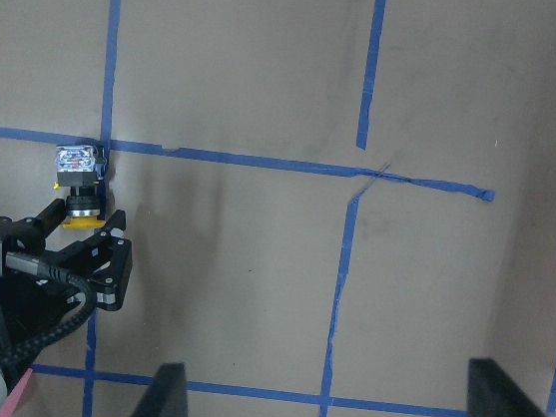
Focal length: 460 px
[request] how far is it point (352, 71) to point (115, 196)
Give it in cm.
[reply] Approx. 25.5 cm.
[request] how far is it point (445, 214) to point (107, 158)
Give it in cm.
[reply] Approx. 33.0 cm.
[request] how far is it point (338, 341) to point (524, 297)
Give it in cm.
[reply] Approx. 18.9 cm.
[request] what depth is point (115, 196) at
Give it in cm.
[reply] Approx. 45.0 cm.
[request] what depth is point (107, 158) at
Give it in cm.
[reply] Approx. 44.5 cm.
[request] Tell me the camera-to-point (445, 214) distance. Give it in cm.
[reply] Approx. 44.5 cm.
